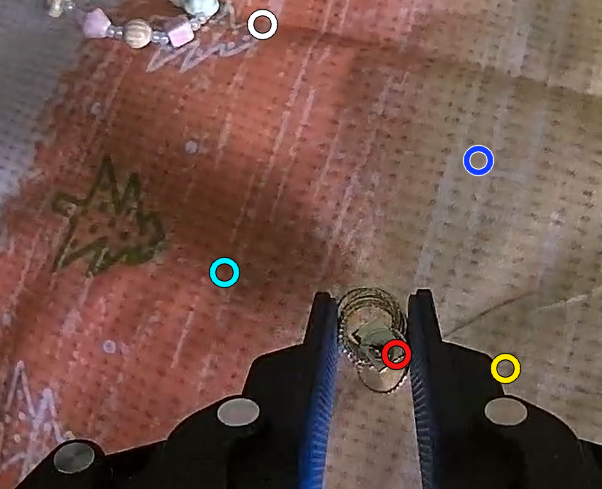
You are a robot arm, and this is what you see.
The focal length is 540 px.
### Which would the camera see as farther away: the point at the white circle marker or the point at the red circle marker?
the point at the white circle marker

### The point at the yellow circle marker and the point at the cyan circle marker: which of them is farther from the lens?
the point at the cyan circle marker

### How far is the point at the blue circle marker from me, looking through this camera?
13.2 cm

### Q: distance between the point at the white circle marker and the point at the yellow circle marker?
12.0 cm

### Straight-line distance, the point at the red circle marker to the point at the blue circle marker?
5.4 cm

